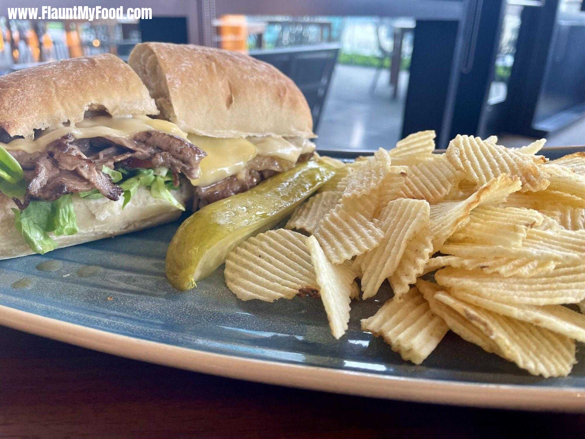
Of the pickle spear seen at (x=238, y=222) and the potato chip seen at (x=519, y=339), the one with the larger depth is the pickle spear.
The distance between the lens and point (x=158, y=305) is thirty centimetres.
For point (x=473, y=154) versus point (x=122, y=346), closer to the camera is point (x=122, y=346).
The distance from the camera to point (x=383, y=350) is twenty-seven centimetres.
